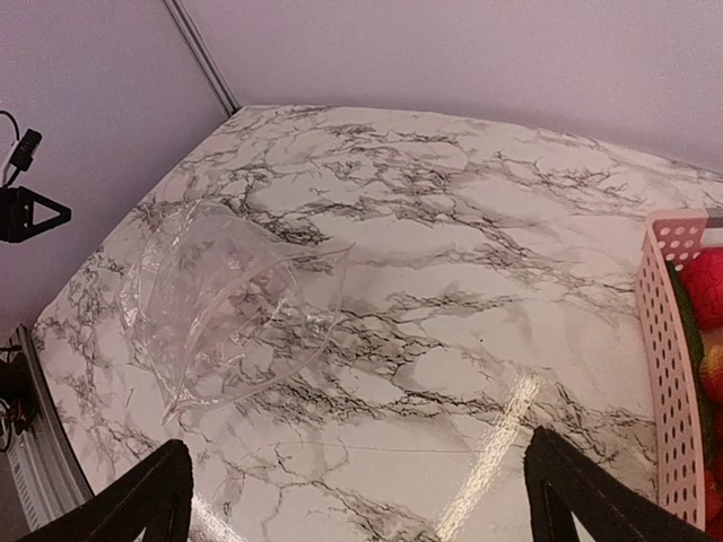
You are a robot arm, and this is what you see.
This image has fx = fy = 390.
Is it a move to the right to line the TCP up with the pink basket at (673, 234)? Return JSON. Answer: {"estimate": true}
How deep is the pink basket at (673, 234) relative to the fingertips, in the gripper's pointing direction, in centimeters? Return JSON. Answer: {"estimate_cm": 16.6}
